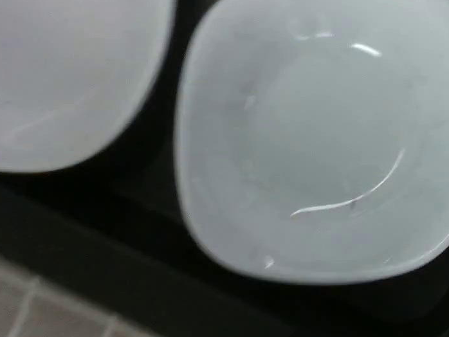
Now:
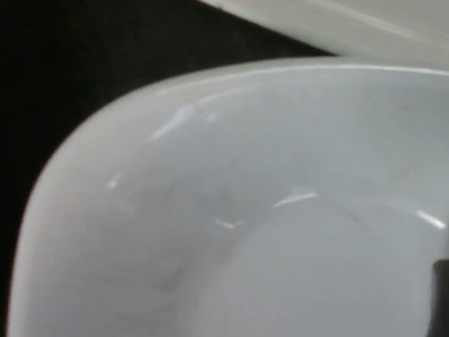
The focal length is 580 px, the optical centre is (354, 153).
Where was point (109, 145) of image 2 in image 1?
[224, 16]
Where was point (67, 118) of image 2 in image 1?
[192, 16]
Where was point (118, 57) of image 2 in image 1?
out of view
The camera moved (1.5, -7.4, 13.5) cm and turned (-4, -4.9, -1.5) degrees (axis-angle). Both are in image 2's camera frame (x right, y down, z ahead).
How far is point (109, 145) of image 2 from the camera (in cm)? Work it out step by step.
Match in image 1: (224, 16)
Lens distortion: small
Without the rotation = (224, 16) rotated by (4, 4.9, 1.5) degrees = (277, -28)
Parallax in y = -28 - 145 = -173 px
Pixels from centre = -28 - 153 = -181 px
Depth = (focal length * move down - pixels from centre * move ahead) / parallax = (580 * (-7.4) - (-181) * 13.5) / (-173) = (-4292 - (-2443.5)) / (-173) = -1848.5 / (-173) = 10.7 cm
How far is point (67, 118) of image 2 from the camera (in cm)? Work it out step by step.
Match in image 1: (192, 16)
Lens distortion: small
Without the rotation = (192, 16) rotated by (4, 4.9, 1.5) degrees = (246, -28)
Parallax in x = 246 - 67 = 179 px
Pixels from centre = 246 - 354 = -108 px
Depth = (focal length * move right - pixels from centre * move ahead) / parallax = (580 * 1.5 - (-108) * 13.5) / 179 = (870 - (-1458)) / 179 = 2328 / 179 = 13.0 cm
